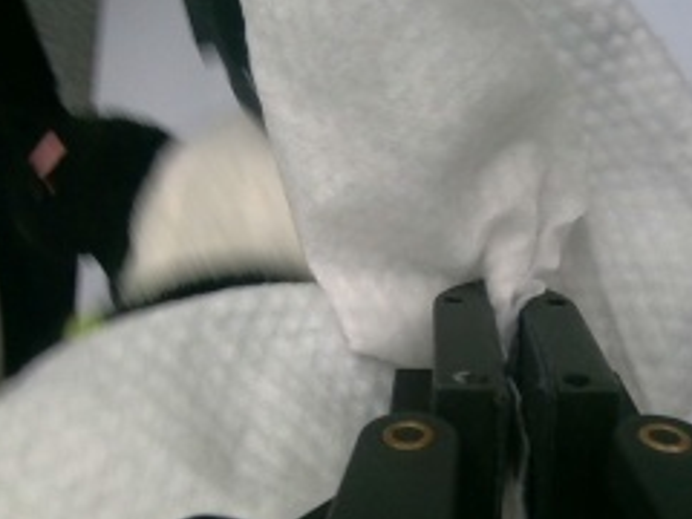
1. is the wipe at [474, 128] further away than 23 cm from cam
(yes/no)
No
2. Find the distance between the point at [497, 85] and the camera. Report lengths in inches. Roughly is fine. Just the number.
4
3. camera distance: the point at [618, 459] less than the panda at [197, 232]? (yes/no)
Yes
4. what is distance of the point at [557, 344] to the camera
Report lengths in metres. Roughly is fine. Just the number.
0.08
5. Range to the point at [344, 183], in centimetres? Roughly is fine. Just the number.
10
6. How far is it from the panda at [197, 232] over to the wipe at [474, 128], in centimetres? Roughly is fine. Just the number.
7
